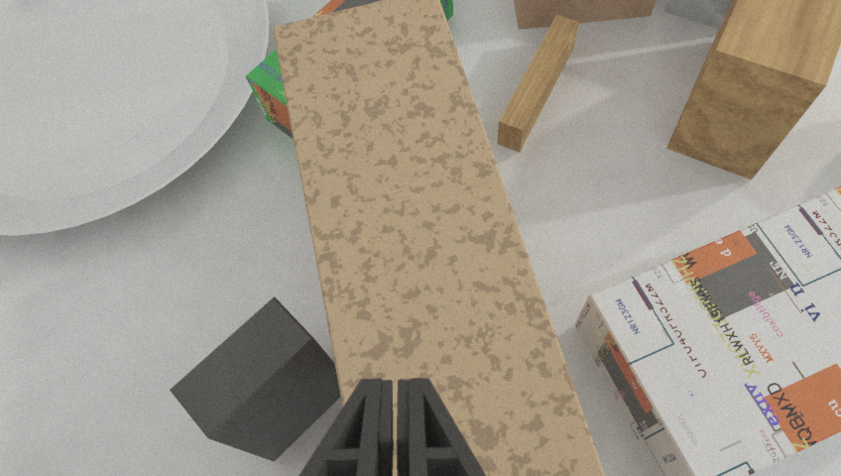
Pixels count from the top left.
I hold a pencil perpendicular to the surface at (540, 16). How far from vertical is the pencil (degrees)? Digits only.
90
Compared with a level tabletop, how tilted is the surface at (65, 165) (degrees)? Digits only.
0
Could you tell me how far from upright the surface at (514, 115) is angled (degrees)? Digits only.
90
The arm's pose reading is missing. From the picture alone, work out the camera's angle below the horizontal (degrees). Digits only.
65
